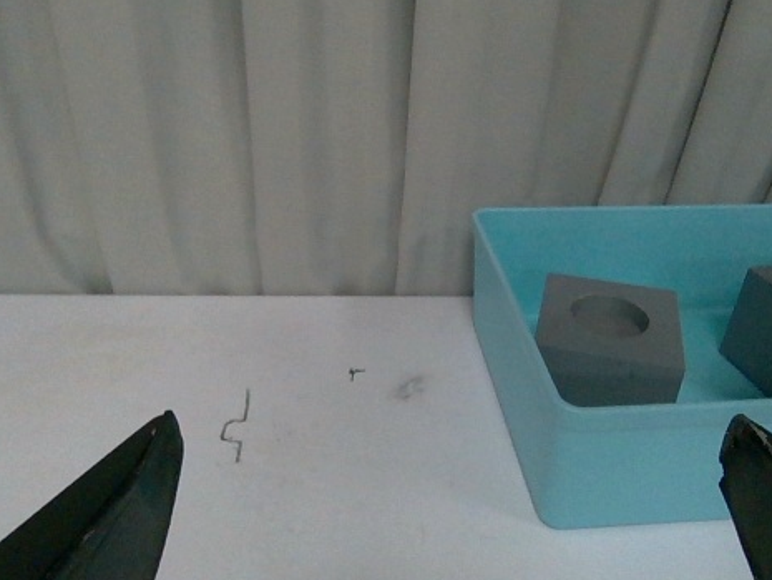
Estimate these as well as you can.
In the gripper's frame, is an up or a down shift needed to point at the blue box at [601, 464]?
Down.

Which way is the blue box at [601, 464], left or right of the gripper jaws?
Right.

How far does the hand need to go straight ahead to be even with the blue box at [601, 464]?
About 18.3 centimetres.

